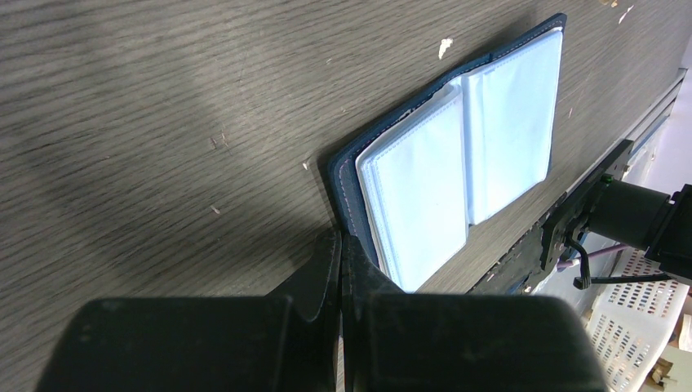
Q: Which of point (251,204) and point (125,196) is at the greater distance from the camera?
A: Point (251,204)
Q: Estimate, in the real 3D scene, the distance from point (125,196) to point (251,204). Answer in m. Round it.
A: Roughly 0.04 m
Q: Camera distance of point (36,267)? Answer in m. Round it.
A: Roughly 0.09 m
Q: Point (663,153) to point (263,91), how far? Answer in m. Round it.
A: Roughly 0.73 m
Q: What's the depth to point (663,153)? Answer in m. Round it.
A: Roughly 0.58 m
